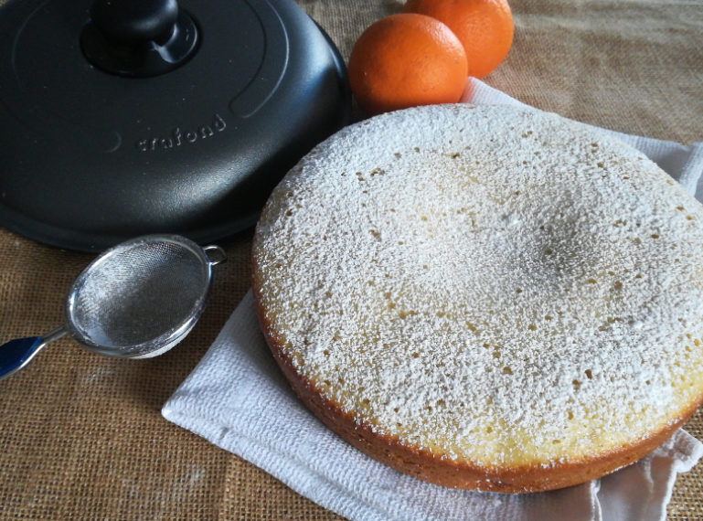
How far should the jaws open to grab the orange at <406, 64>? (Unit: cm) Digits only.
7.1

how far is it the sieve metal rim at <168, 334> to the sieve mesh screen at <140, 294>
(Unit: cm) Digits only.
4.1

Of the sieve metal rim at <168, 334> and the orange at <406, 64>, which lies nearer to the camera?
sieve metal rim

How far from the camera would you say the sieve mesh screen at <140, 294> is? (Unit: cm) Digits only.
44.9

